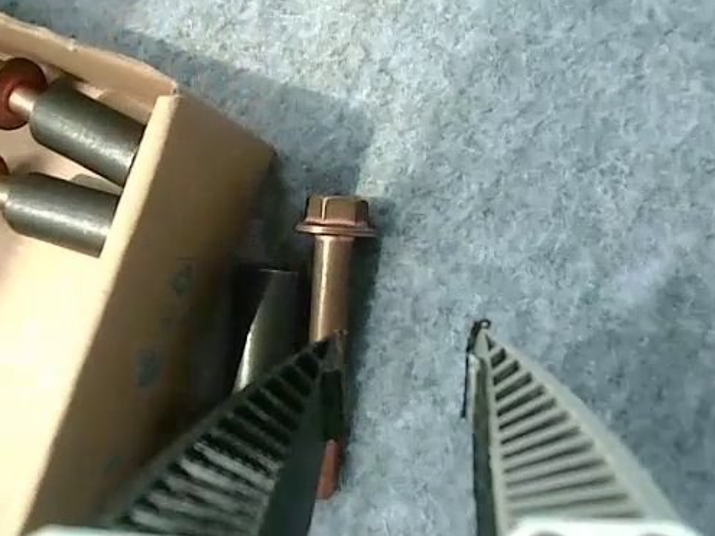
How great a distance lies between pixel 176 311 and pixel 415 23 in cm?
9.5

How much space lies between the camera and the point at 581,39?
157mm

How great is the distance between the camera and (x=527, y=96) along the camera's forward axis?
6.30 inches

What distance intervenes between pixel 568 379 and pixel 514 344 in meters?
0.015

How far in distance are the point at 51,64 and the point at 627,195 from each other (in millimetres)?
154

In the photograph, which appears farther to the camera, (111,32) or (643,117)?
(111,32)

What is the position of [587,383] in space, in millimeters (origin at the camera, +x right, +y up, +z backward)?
(55, -27, -154)

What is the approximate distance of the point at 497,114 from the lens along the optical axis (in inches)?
6.37

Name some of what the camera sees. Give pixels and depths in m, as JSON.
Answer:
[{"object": "copper bolt", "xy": [327, 272], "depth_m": 0.160}, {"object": "dark sleeve", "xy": [265, 321], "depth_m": 0.161}]

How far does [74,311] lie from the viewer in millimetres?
188

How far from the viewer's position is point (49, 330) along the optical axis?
0.625ft

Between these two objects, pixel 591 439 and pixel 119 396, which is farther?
pixel 119 396

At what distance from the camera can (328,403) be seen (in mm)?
123

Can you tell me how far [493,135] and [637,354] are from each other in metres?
0.063

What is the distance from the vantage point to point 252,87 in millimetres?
179

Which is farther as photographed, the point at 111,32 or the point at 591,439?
the point at 111,32

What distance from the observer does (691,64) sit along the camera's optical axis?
15.1 cm

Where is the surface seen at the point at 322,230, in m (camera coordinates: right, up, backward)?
(-0.008, 0.009, -0.156)
